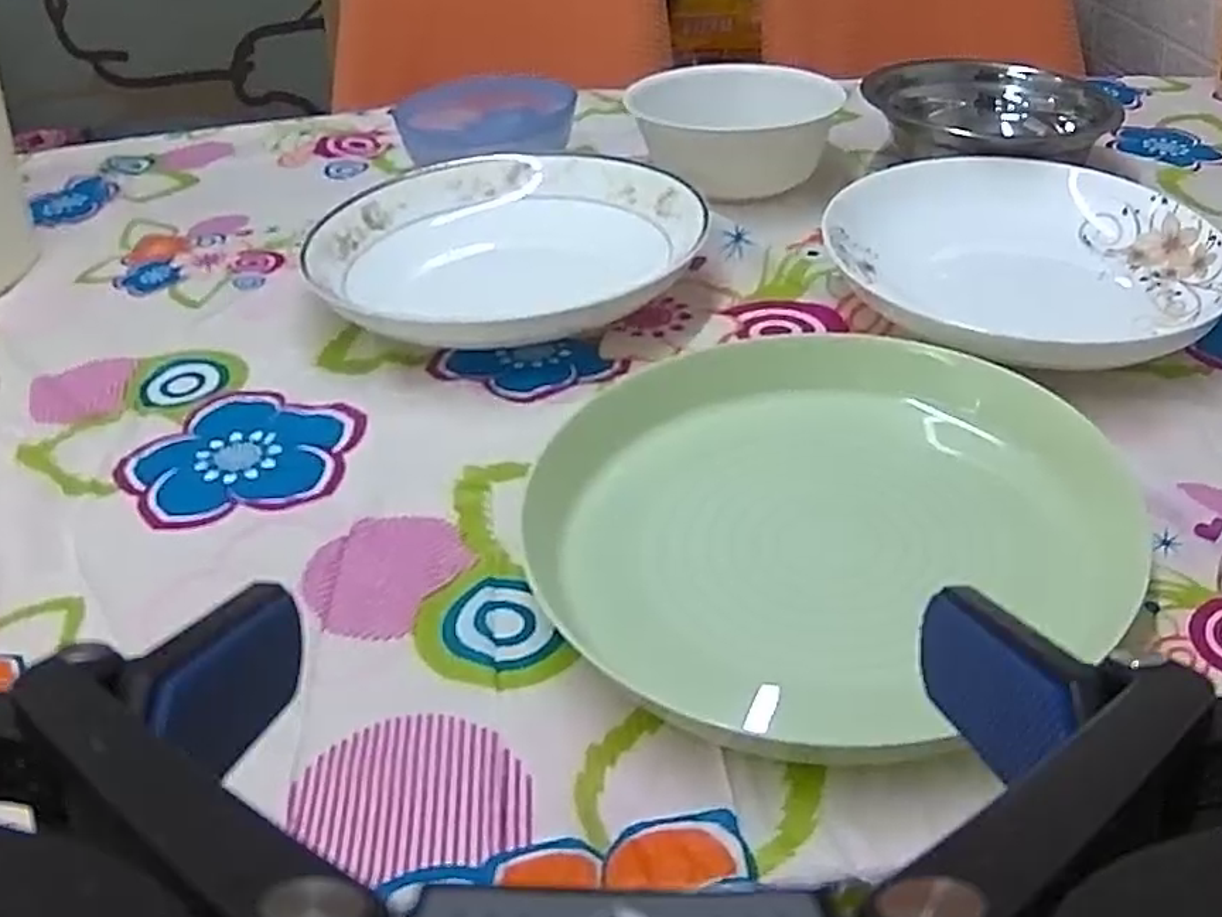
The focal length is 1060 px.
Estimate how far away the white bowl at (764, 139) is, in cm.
52.4
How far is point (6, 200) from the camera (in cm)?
49.6
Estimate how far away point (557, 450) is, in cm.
32.7
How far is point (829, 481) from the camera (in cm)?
33.4
